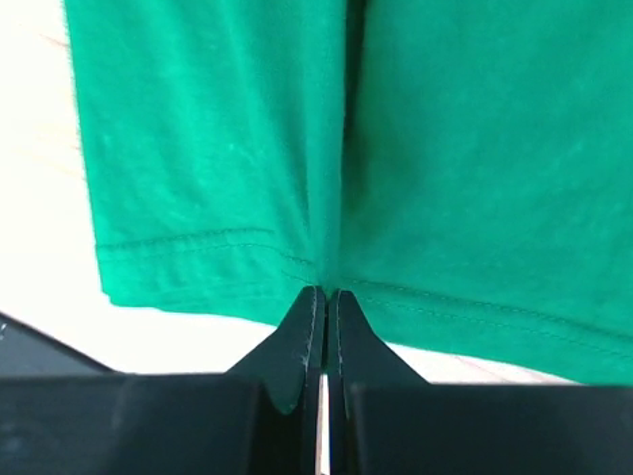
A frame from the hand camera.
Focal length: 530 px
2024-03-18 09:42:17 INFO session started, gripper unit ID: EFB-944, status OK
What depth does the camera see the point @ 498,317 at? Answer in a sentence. I'd estimate 17.7 cm.
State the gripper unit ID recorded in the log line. The gripper unit ID is EFB-944.
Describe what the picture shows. A dark two-fingered gripper is at the stitched edge of a folded green cloth lying on a pale surface.
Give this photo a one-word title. Fabric
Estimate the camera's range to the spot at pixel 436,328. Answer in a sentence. I'd estimate 18.4 cm.
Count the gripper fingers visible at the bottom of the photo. There are two gripper fingers.
